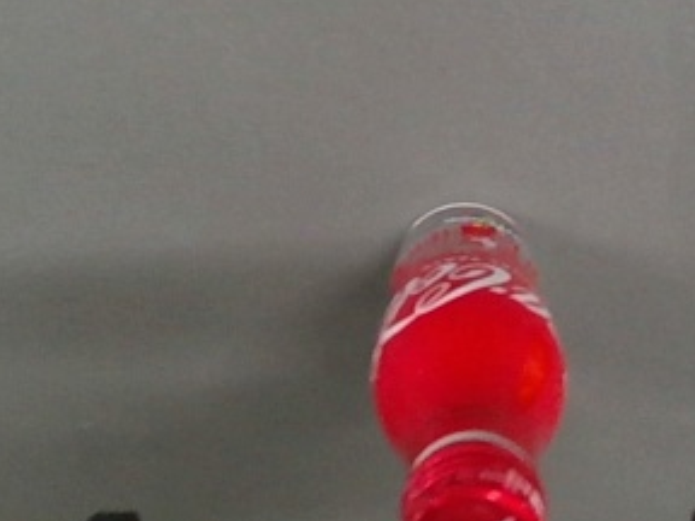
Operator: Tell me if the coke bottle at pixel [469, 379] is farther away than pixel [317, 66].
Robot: no
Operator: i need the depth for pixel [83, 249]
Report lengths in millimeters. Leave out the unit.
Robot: 354
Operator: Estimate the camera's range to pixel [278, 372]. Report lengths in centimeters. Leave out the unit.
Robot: 36.1
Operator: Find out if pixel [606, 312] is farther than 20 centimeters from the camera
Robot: yes
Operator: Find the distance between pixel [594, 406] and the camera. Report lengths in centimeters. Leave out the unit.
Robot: 35.4
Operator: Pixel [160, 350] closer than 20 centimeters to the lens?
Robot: no
